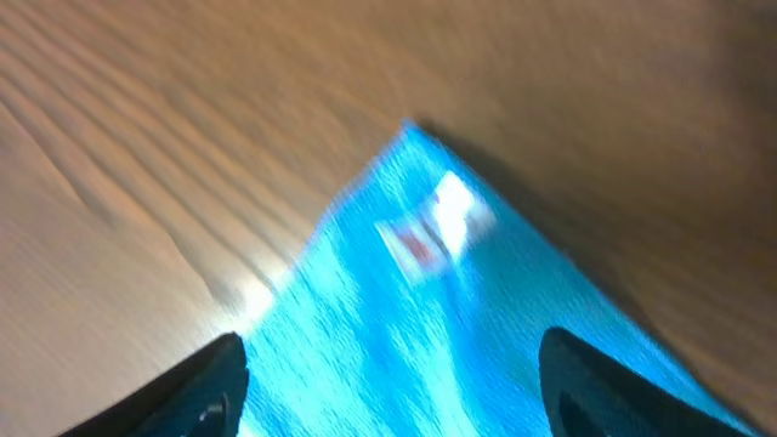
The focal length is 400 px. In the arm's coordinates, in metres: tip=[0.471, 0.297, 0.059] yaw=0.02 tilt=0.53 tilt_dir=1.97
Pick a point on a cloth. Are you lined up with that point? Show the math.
Cloth: pixel (392, 353)
Going straight down, the gripper lands at: (418, 315)
Error right in the image ≈ -0.010 m
Error up in the image ≈ -0.016 m
Image right, in the arm's axes = (cos(yaw), sin(yaw)) = (cos(0.02), sin(0.02)) = (1.000, 0.020)
Image up, in the arm's axes = (-sin(yaw), cos(yaw)) = (-0.020, 1.000)
Move = error right × image right + error up × image up = -0.010 × (1.000, 0.020) + (-0.016) × (-0.020, 1.000) = (-0.010, -0.016) m
Goal = tip + move = (0.471, 0.297) + (-0.010, -0.016) = (0.461, 0.281) m
Length of the move = √((-0.010)² + (-0.016)²) = 0.019 m
Lined up (within 0.02 m)? 0.019 < 0.02, so yes
